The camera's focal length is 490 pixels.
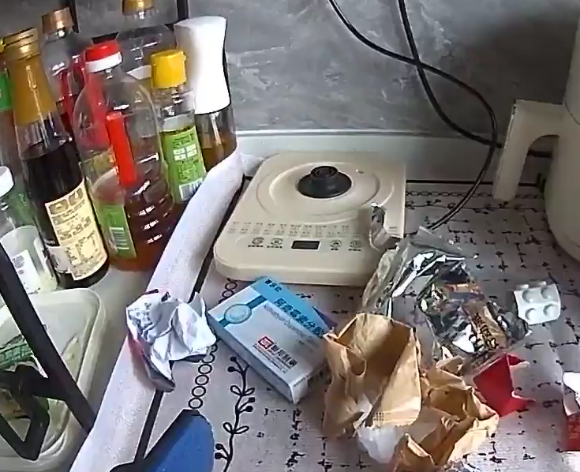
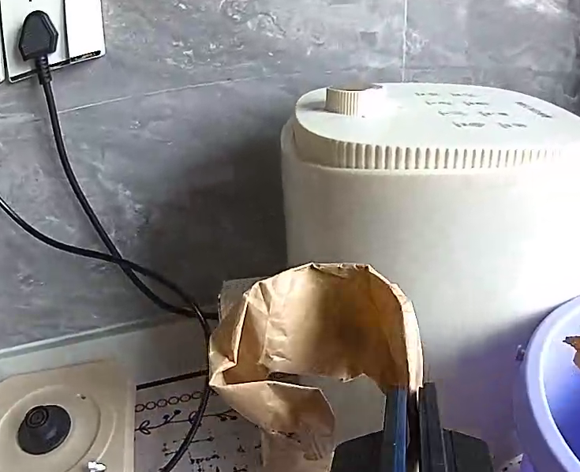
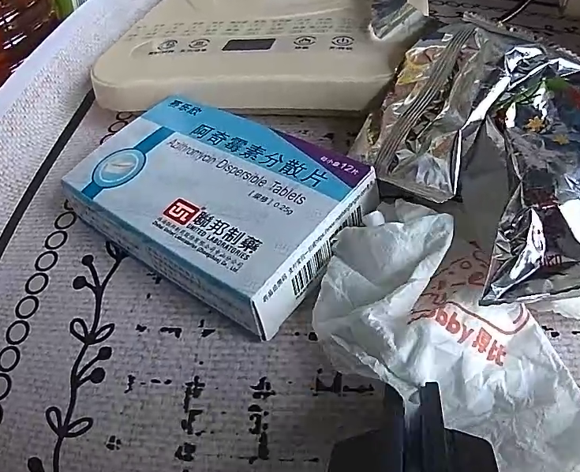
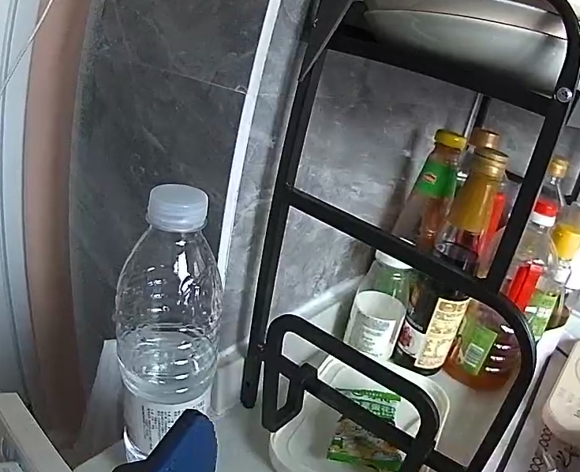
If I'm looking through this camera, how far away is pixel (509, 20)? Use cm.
I'd estimate 22.1 cm.

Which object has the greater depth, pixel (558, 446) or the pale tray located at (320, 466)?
Pixel (558, 446) sits farther back.

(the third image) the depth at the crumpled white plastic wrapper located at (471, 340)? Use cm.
The depth is 12.4 cm.

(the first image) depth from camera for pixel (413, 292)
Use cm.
Depth: 34.2 cm.

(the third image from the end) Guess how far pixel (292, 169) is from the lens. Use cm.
Estimated at 26.5 cm.

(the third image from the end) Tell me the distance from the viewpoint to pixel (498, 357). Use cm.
I'd estimate 25.6 cm.

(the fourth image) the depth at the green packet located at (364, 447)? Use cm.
36.1 cm from the camera.

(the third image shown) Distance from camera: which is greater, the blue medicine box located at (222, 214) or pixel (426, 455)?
The blue medicine box located at (222, 214) lies farther out.

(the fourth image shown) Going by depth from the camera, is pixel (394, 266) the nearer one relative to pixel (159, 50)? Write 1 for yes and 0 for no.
0

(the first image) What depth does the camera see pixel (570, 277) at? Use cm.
It's 39.7 cm away.

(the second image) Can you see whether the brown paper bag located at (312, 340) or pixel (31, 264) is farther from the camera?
Pixel (31, 264), it's more distant.

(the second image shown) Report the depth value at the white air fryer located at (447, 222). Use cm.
The depth is 22.1 cm.

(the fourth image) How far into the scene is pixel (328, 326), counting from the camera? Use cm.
That's 51.1 cm.

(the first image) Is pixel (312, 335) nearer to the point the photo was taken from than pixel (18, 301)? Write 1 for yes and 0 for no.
0

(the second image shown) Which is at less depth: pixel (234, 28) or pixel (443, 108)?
That would be pixel (443, 108).

